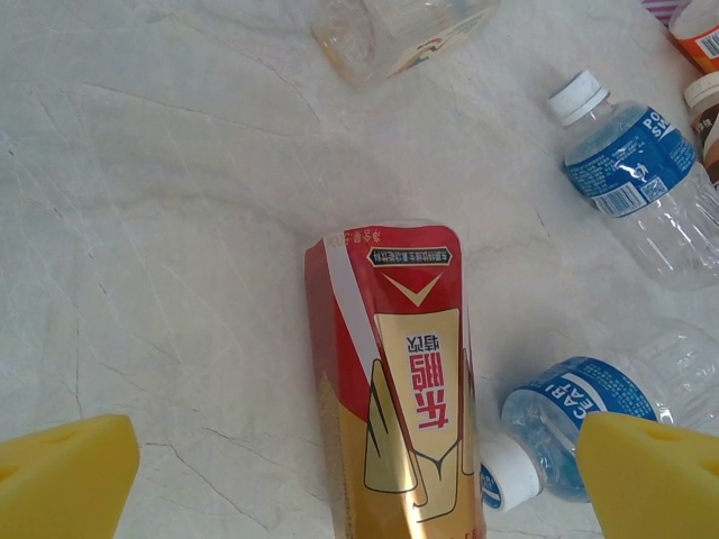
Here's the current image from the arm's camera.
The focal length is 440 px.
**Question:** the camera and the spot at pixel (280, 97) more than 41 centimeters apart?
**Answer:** no

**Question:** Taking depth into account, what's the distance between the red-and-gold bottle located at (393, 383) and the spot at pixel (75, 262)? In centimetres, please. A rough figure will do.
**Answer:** About 15 centimeters.

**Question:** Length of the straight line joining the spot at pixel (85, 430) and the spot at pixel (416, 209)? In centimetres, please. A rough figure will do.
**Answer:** About 21 centimeters.

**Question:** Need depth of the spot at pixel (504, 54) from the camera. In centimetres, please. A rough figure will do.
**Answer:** 31 centimeters, roughly.

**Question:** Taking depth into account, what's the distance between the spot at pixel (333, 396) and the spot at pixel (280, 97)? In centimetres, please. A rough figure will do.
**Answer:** Roughly 16 centimeters in a straight line.

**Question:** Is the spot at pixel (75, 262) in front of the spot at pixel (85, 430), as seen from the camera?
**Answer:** no

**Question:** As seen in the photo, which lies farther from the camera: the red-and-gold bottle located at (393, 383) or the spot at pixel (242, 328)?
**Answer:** My answer is the spot at pixel (242, 328).

